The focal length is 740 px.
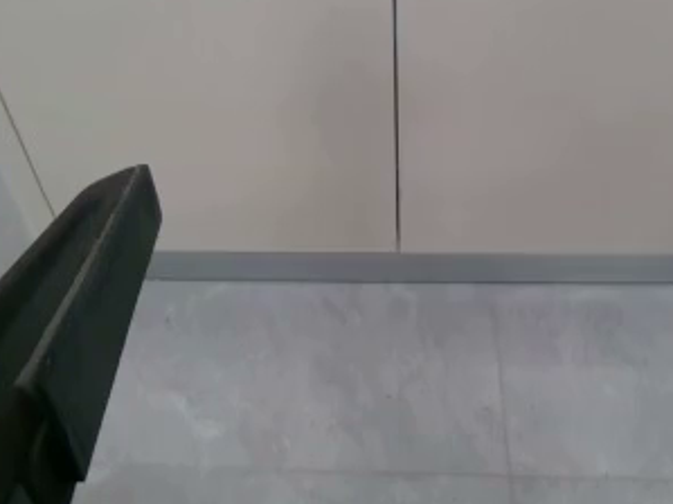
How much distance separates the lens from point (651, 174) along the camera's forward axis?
30.14 inches

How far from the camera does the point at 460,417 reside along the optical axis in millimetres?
847

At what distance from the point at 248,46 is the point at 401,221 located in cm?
27.6

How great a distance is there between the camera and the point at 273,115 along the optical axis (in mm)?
751

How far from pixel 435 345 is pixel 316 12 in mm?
449

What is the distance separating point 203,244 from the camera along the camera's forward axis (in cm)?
89.7

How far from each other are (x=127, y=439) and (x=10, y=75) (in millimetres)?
422

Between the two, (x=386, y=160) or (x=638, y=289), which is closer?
(x=386, y=160)

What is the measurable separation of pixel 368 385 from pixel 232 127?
35.0 cm

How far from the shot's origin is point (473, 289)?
0.972 m

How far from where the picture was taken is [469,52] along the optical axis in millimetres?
679

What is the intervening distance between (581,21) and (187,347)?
609 millimetres

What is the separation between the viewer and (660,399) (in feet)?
2.756

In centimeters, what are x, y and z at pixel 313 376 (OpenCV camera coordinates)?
(-2.6, 15.3, 90.2)

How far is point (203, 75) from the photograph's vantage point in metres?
0.724

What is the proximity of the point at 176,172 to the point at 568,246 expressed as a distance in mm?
463

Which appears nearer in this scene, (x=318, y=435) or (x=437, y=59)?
(x=437, y=59)

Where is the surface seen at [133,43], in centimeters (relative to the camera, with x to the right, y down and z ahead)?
(-19.4, -20.1, 70.3)

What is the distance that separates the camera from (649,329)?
0.906m

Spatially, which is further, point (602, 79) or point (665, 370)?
point (665, 370)

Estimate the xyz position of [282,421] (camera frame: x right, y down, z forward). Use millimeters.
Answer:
(-61, 198, 862)
